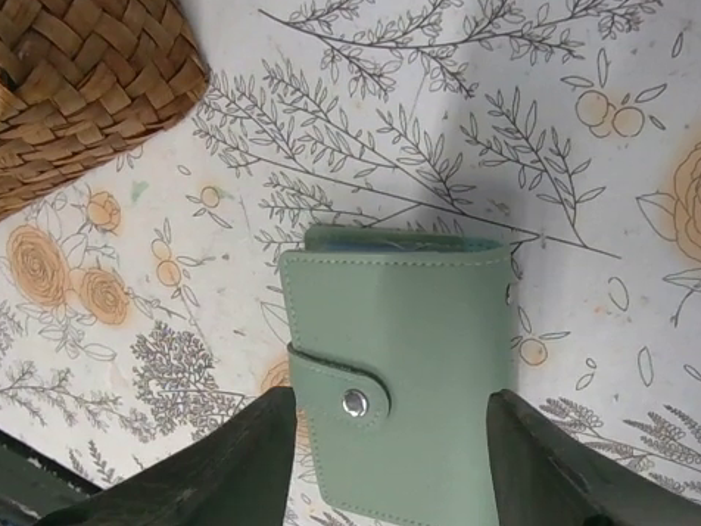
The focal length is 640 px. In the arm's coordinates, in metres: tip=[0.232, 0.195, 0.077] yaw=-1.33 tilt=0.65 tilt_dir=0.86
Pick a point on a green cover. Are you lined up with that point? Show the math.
Green cover: at (398, 295)
Spot straight below the gripper: (468, 322)
Error right in the picture ≈ -0.022 m
Error up in the picture ≈ 0.007 m
Picture right, in the arm's axes = (cos(yaw), sin(yaw)) = (cos(-1.33), sin(-1.33)) = (0.238, -0.971)
Picture up, in the arm's axes = (-sin(yaw), cos(yaw)) = (0.971, 0.238)
Move = error right * picture right + error up * picture up = -0.022 * (0.238, -0.971) + 0.007 * (0.971, 0.238) = (0.002, 0.023) m
New position = tip + move = (0.232, 0.195) + (0.002, 0.023) = (0.234, 0.218) m
Distance to move = sqrt(0.002^2 + 0.023^2) = 0.023 m
Lined up (within 0.02 m)? 0.023 >= 0.02, so no
